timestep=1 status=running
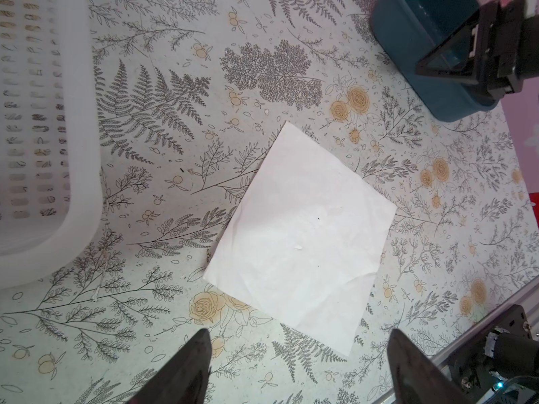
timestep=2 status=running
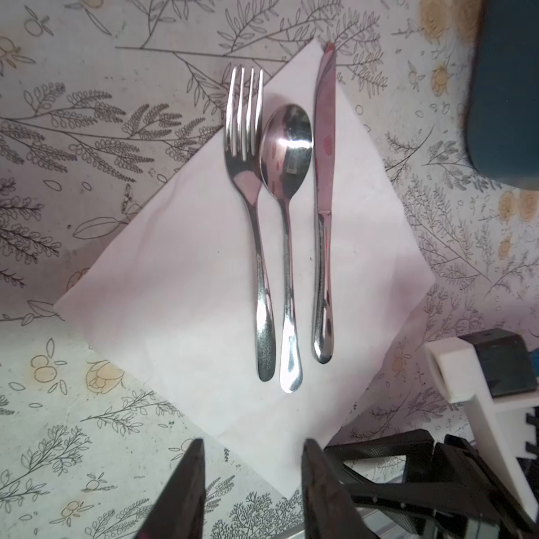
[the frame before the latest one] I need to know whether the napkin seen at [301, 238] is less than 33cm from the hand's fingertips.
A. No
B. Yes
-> B
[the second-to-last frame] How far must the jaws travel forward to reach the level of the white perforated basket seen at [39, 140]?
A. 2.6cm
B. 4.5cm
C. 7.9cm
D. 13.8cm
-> D
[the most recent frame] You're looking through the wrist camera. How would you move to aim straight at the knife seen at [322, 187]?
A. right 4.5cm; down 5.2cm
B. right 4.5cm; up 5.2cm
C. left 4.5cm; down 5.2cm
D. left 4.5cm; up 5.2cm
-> B
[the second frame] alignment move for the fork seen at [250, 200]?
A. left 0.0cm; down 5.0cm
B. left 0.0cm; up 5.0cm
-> B
